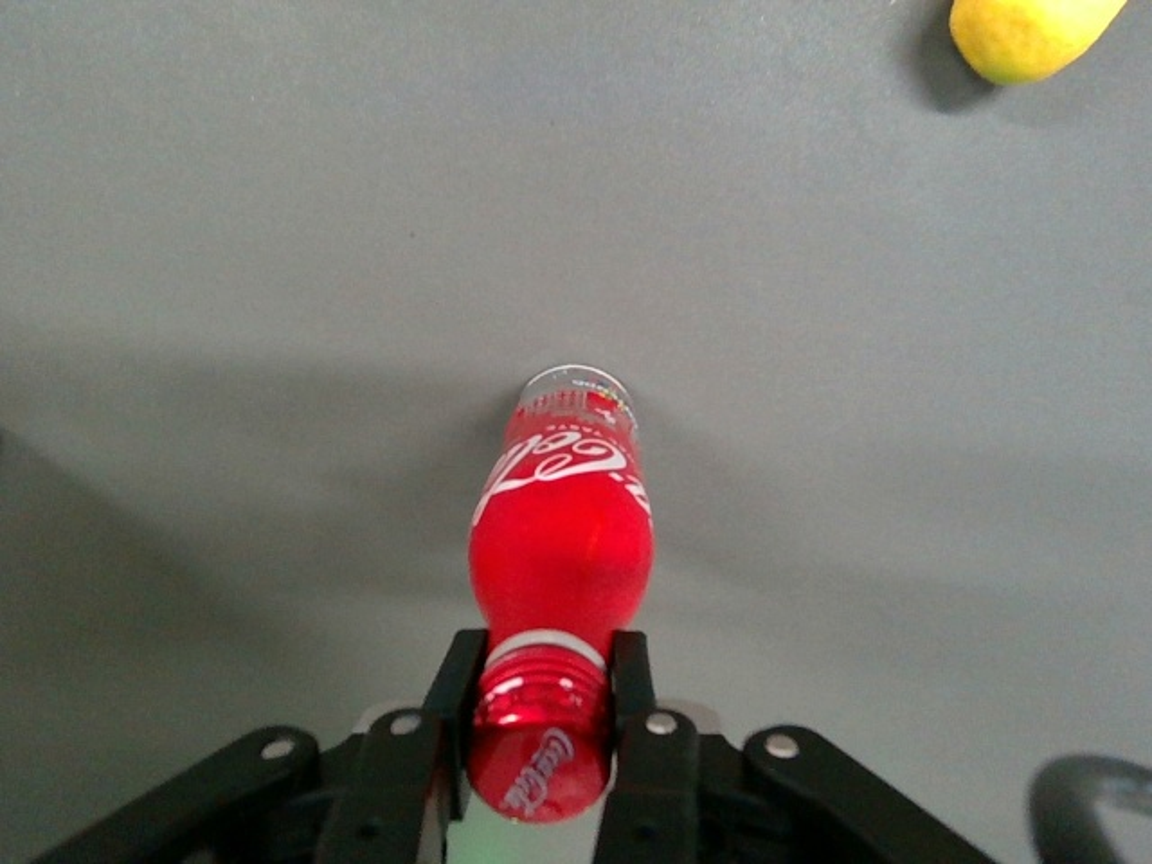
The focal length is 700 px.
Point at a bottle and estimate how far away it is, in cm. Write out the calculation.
Pixel: (562, 521)
Edges: (476, 594), (641, 594)
Size in pixels = 641 - 476 = 165 px
True size ≈ 4.3 cm
Distance from the camera = focal length · true size / size in pixels = 700 · 4.3 / 165 = 18.2 cm
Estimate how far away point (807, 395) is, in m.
0.29
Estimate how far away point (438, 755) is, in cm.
10.8
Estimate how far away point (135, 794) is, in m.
0.36
